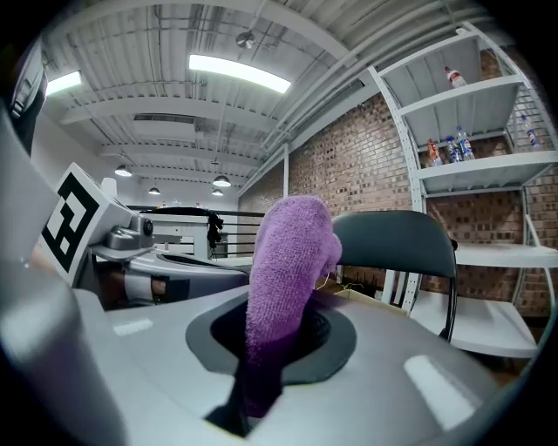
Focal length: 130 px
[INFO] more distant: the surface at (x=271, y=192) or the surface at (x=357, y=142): The surface at (x=271, y=192)
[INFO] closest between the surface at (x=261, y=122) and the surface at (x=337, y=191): The surface at (x=337, y=191)
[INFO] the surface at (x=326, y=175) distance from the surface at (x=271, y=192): 1.78 m
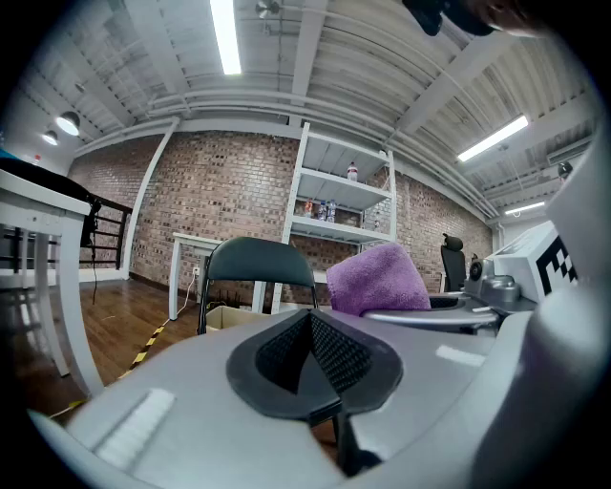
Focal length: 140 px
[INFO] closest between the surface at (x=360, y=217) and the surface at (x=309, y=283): The surface at (x=309, y=283)
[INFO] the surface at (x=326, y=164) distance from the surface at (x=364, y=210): 0.76 m
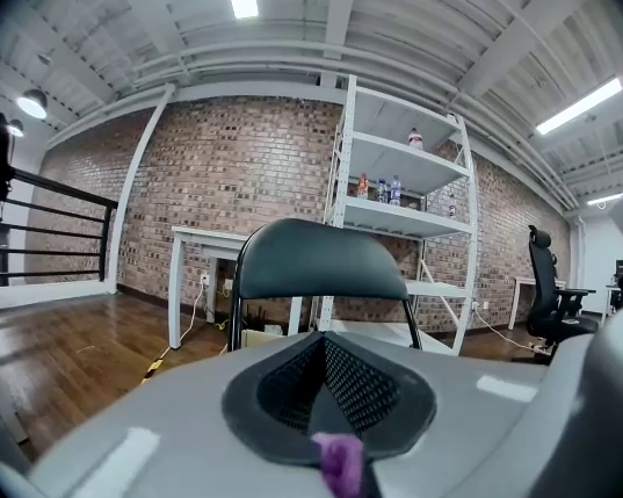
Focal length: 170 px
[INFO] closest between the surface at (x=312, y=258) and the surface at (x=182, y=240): The surface at (x=312, y=258)
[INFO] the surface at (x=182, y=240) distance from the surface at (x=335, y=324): 1.22 m
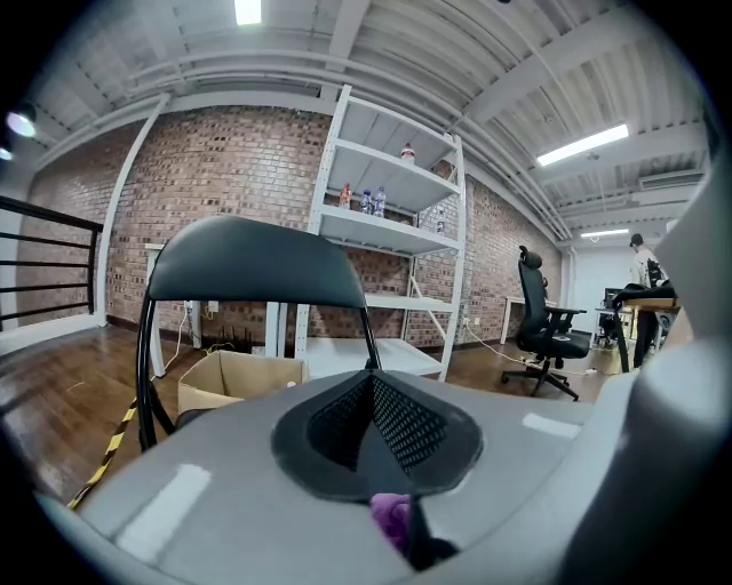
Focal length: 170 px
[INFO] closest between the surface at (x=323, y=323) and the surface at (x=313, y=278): The surface at (x=313, y=278)
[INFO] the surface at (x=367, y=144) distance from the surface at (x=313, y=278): 1.47 m
